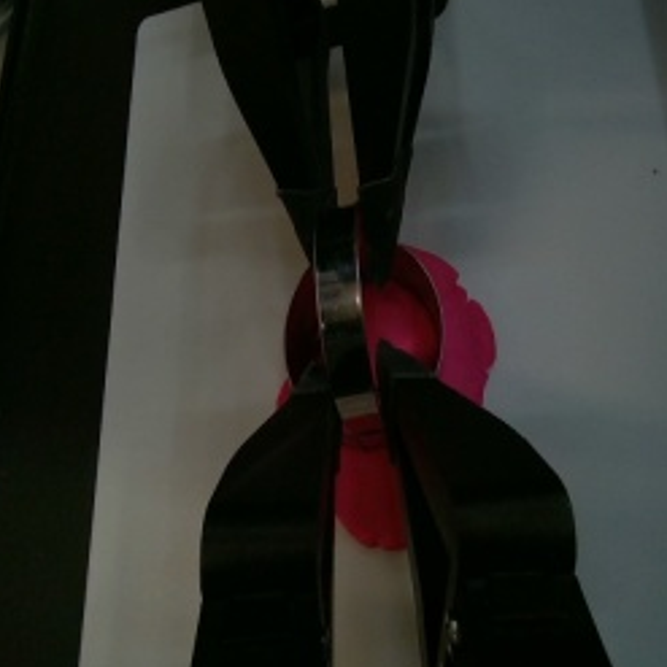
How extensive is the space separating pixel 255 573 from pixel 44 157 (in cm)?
20.7

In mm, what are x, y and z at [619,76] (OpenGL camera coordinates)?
(107, 72, -157)

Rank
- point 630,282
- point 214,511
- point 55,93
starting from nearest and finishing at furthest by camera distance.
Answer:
1. point 214,511
2. point 630,282
3. point 55,93

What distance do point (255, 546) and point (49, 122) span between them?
0.214 m

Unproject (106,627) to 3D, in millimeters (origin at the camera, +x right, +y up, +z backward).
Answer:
(-87, -84, -159)

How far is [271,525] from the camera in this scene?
0.071 m

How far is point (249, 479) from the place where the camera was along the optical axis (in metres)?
0.081

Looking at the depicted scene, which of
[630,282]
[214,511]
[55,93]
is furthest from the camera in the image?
[55,93]

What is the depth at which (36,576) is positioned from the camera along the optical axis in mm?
169

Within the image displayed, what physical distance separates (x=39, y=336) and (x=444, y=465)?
0.615 feet

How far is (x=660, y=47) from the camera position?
156mm

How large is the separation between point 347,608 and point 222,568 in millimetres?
88

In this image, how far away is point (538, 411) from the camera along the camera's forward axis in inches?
5.61

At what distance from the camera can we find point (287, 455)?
0.089 meters

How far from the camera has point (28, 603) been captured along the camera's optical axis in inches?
6.59

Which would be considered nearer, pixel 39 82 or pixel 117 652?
pixel 117 652

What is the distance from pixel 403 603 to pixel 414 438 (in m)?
0.068

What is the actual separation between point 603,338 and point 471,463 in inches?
3.58

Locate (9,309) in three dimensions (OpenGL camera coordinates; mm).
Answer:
(-149, 8, -193)

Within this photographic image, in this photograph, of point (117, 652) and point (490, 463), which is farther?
point (117, 652)

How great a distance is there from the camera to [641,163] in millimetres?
150

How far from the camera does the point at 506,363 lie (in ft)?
0.482

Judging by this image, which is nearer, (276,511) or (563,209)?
(276,511)
